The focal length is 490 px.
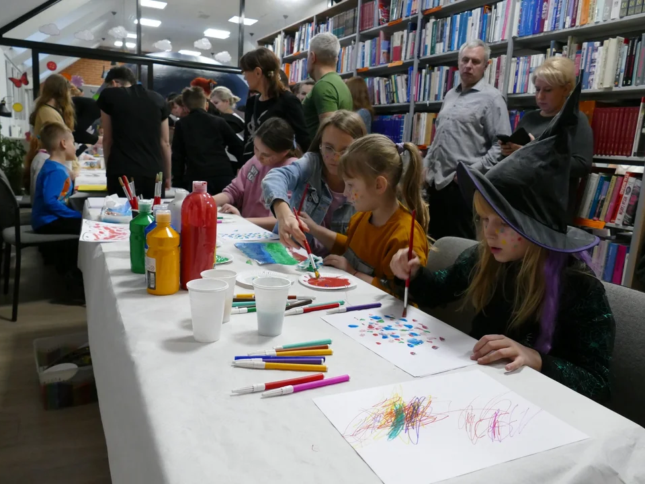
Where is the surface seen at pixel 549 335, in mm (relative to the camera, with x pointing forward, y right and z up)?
(1023, 475, -196)

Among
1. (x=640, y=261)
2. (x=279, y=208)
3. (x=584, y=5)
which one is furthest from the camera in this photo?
(x=584, y=5)

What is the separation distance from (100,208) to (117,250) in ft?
2.96

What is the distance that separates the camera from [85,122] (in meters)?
5.94

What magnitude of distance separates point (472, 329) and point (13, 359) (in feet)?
6.82

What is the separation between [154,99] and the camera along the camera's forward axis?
3170 mm

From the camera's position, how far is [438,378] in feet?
2.59

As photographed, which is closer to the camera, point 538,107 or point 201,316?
point 201,316

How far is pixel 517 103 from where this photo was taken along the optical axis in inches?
128

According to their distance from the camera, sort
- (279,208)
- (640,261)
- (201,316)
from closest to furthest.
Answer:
(201,316) < (279,208) < (640,261)

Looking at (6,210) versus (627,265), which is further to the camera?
(6,210)

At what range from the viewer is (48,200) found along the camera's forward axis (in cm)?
298

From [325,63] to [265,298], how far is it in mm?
2296

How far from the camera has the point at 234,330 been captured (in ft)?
3.12

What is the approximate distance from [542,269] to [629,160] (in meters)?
1.88

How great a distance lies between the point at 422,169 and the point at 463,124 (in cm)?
145

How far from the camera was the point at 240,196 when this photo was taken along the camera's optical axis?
259 cm

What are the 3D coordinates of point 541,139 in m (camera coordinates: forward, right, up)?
(1.03, 0.46, 0.21)

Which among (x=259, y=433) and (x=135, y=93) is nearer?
(x=259, y=433)

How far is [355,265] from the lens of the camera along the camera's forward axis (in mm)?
1666

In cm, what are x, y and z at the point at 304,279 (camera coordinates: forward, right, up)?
(130, -5, -10)

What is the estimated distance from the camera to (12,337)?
251cm

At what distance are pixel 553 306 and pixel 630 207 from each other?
1.78 meters
